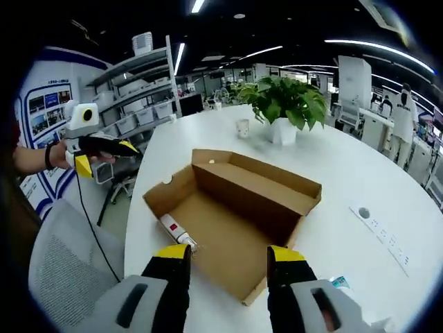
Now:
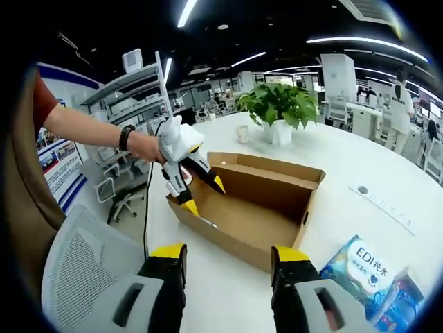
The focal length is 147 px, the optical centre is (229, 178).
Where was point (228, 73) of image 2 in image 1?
[242, 63]
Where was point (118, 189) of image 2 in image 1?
[117, 171]
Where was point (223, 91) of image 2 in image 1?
[235, 80]
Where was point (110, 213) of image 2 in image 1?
[108, 195]
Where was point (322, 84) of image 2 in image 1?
[337, 85]
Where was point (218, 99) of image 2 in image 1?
[229, 88]
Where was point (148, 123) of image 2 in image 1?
[154, 107]
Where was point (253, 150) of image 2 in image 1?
[250, 149]
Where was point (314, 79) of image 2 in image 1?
[329, 79]
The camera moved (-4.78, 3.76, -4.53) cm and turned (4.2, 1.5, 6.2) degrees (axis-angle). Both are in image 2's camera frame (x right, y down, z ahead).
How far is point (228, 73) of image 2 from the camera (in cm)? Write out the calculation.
In image 1: (242, 63)
Lens distortion: too large to triangulate
Estimated depth: about 515.0 cm
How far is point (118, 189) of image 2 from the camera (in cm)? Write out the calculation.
In image 1: (117, 171)
Lens distortion: too large to triangulate
Estimated depth: about 145.0 cm
